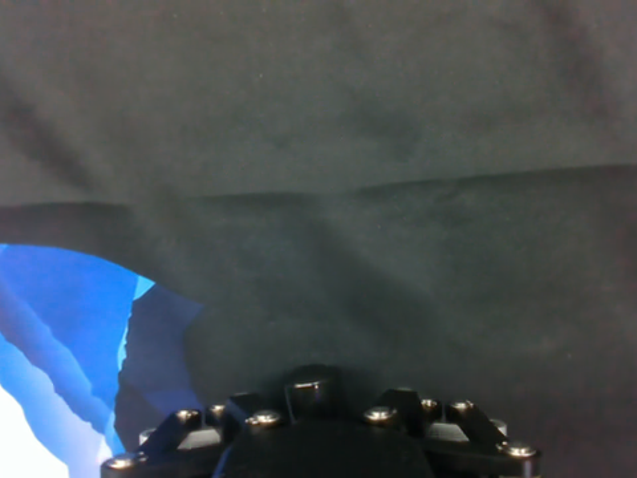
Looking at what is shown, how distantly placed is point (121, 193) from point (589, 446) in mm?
251

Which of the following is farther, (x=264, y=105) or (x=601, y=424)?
(x=601, y=424)

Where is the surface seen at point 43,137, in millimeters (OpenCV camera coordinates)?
(-107, -40, 237)

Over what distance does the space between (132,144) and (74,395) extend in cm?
11.8

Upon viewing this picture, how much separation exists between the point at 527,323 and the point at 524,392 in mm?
36

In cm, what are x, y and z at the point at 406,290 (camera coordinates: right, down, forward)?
(3.9, 2.3, 26.5)

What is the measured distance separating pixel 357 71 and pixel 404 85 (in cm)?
1.9

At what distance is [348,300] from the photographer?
26.5cm

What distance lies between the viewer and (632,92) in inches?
9.51

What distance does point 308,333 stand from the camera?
269 mm

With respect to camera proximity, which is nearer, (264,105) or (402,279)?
(264,105)

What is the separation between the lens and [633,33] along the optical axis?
23.4cm

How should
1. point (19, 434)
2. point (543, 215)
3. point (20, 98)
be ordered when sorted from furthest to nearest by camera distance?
point (19, 434)
point (543, 215)
point (20, 98)

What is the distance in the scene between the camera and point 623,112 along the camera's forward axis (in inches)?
9.60

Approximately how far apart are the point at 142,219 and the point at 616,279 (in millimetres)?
209

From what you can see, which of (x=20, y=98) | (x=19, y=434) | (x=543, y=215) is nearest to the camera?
(x=20, y=98)

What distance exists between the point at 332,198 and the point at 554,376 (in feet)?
0.450

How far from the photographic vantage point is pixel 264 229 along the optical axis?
0.830ft

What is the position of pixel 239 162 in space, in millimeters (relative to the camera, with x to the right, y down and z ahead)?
(-32, -31, 244)

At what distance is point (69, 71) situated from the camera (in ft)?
0.754

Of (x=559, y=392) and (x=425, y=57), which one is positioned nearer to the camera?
(x=425, y=57)

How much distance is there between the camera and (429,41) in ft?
0.762

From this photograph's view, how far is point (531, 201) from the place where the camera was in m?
0.254
